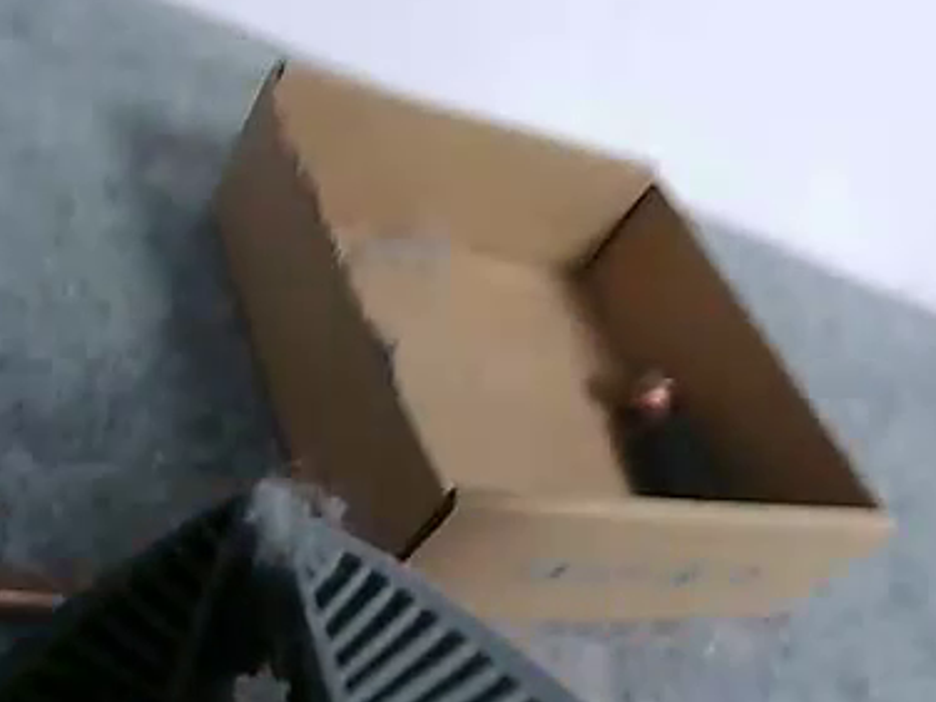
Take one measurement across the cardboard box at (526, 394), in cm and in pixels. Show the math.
Real size ≈ 18.5 cm
Opposite edges: (303, 68), (678, 617)
Size in pixels = sqrt((678 - 303)^2 + (617 - 68)^2) = 665 px
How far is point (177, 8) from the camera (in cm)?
43.1
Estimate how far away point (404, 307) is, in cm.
35.7
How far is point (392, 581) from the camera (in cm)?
11.5
